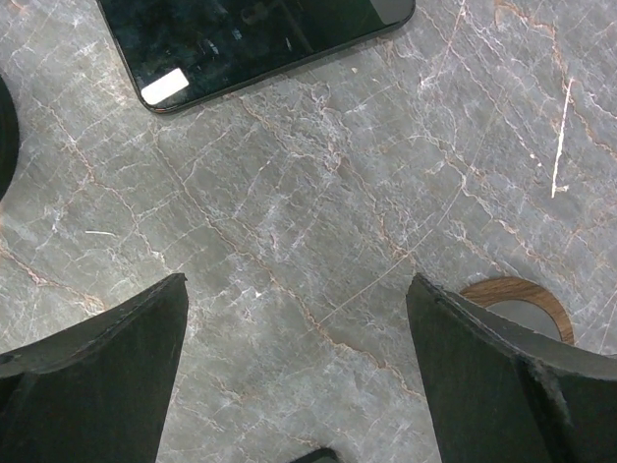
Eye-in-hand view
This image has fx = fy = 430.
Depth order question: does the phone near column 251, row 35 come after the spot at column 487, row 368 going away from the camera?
Yes.
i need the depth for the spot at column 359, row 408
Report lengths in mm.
Approx. 242 mm.
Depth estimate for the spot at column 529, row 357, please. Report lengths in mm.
Approx. 77 mm.
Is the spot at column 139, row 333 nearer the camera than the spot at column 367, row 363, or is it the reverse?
The spot at column 139, row 333.
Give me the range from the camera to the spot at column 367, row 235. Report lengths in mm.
Approx. 234 mm.
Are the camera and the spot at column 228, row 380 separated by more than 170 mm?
Yes.
